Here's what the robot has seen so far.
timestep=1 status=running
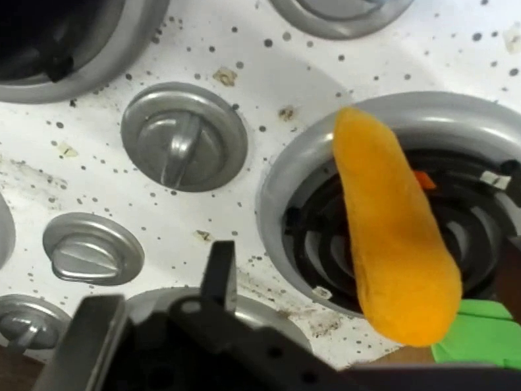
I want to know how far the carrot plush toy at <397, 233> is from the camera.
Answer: ~0.155 m
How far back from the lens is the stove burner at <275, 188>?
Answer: ~0.208 m
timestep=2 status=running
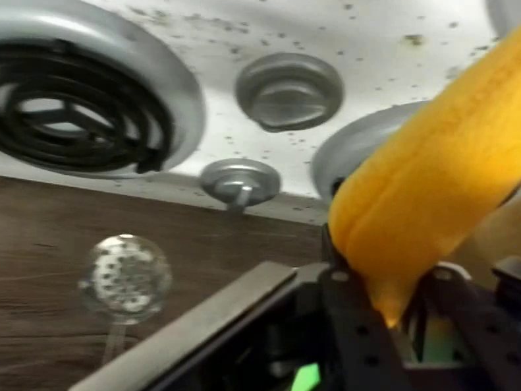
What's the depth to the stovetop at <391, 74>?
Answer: ~0.219 m
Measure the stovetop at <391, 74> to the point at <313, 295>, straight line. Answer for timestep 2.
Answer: ~0.136 m
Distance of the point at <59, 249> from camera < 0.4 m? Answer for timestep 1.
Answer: yes
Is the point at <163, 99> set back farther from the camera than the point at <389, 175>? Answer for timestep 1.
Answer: yes
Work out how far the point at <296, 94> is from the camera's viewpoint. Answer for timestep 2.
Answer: ~0.229 m
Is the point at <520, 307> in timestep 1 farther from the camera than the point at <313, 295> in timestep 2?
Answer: yes
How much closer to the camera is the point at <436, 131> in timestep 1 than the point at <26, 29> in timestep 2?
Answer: 0.029 m
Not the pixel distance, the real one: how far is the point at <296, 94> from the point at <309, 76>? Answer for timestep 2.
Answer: ~0.013 m
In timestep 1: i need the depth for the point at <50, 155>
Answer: ~0.224 m
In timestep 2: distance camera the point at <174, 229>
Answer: ~0.348 m
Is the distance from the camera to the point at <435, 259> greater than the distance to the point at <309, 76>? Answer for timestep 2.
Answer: no
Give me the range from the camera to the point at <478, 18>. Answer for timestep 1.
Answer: ~0.157 m
